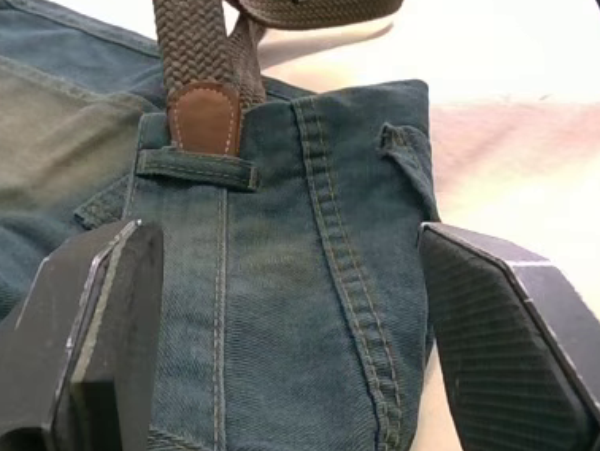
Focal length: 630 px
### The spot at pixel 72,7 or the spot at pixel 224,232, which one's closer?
the spot at pixel 224,232

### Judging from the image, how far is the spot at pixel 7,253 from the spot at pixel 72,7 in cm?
Close to 25.2 cm.

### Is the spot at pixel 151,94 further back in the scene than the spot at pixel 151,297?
Yes.

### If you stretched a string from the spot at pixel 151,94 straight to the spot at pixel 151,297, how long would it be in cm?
Around 27.2 cm.

